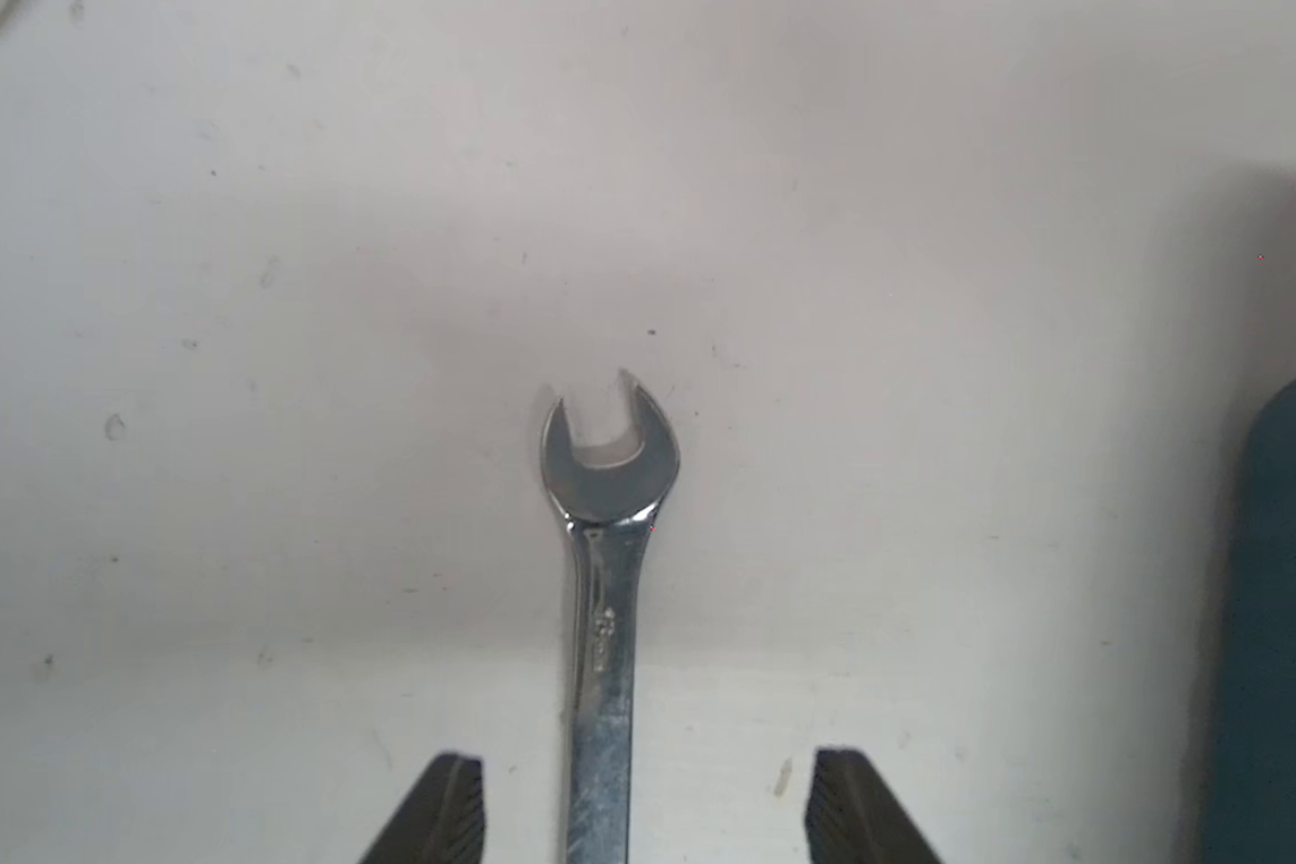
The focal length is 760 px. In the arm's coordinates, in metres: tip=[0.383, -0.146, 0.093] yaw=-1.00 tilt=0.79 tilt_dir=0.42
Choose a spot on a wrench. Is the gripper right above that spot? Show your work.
Wrench: at (608, 502)
Where the gripper would land: (602, 707)
Error right in the picture: about 0.001 m
Error up in the picture: about 0.042 m
Picture right, in the arm's axes = (cos(yaw), sin(yaw)) = (cos(-1.00), sin(-1.00)) = (0.540, -0.841)
Picture up, in the arm's axes = (-sin(yaw), cos(yaw)) = (0.841, 0.540)
Move = error right * picture right + error up * picture up = 0.001 * (0.540, -0.841) + 0.042 * (0.841, 0.540) = (0.036, 0.022) m
Target = tip + move = (0.383, -0.146) + (0.036, 0.022) = (0.419, -0.124) m
Distance to move = sqrt(0.036^2 + 0.022^2) = 0.042 m
Lined up (within 0.02 m)? 0.042 >= 0.02, so no
